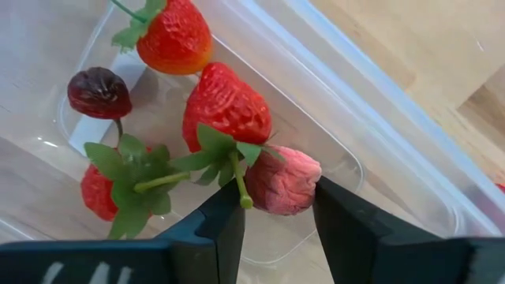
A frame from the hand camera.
**Question:** If the image were flipped top to bottom before planning, on which side, right or left, would the tupperware appear?
Options: right | left
**Answer:** right

**Question:** To narrow the gap between the tupperware and the pale pink strawberry located at (x=284, y=183) by nudging only the pale pink strawberry located at (x=284, y=183), which side of the pale pink strawberry located at (x=284, y=183) do you touch, left or right, in the camera's view?
Options: right | left
**Answer:** left

